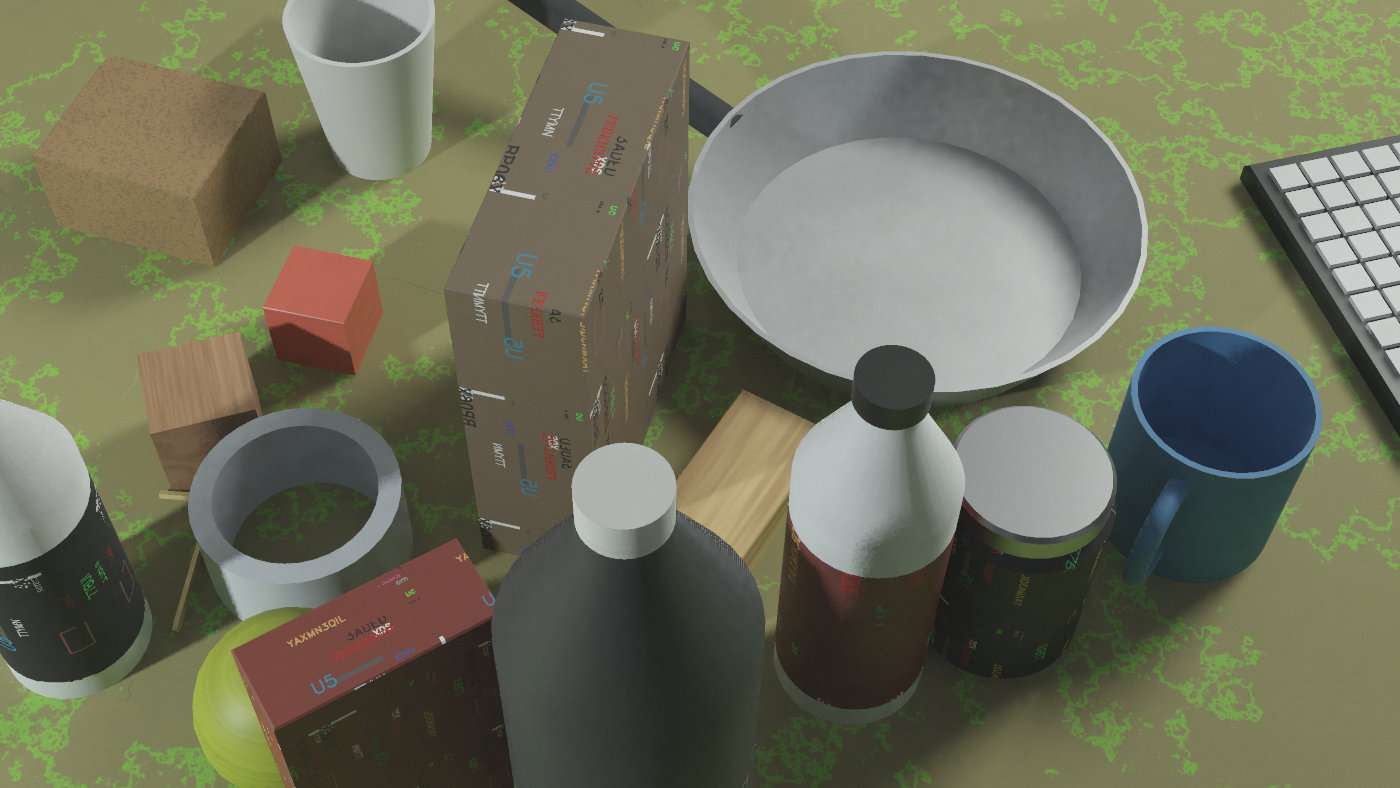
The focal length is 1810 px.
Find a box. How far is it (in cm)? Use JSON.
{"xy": [573, 275], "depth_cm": 71.9}
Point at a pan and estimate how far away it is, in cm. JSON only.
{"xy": [910, 216], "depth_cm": 99.7}
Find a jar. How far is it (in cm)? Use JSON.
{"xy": [1023, 541], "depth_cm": 73.9}
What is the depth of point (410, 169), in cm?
101.6
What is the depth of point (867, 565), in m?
0.707
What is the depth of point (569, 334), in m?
0.717
